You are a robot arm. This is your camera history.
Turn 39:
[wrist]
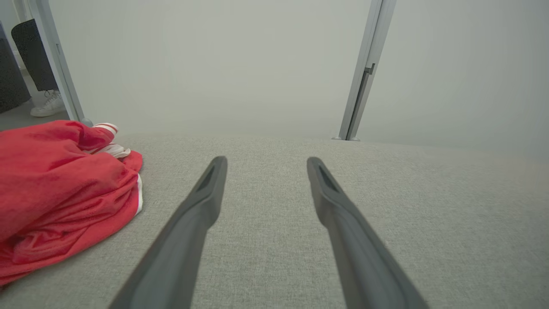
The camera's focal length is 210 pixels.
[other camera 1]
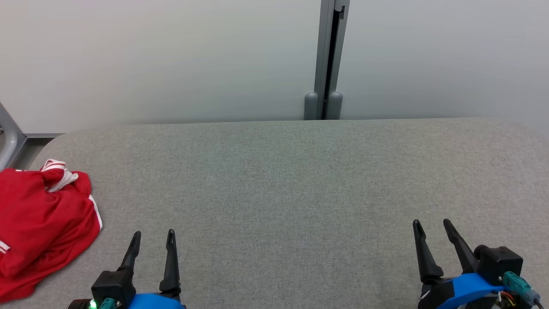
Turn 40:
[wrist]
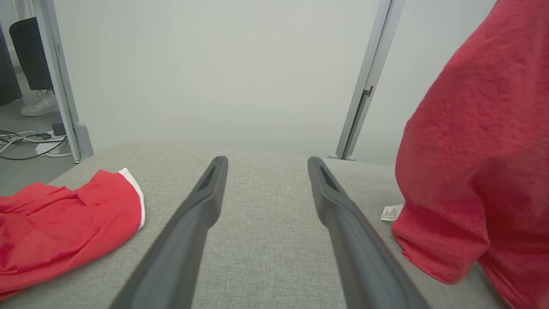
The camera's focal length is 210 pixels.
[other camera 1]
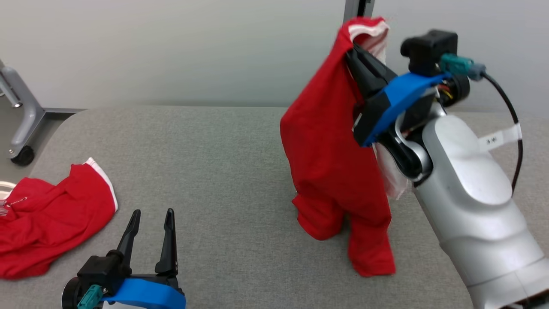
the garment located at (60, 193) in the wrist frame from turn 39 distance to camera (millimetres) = 187
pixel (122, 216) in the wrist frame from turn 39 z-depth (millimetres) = 237
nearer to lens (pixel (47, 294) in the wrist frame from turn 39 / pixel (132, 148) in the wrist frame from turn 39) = pixel (47, 294) in the wrist frame from turn 39
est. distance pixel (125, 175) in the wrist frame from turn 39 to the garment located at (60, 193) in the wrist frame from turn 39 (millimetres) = 77
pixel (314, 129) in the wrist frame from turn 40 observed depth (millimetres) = 757
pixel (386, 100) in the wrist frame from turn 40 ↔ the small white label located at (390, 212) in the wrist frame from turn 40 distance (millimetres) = 510
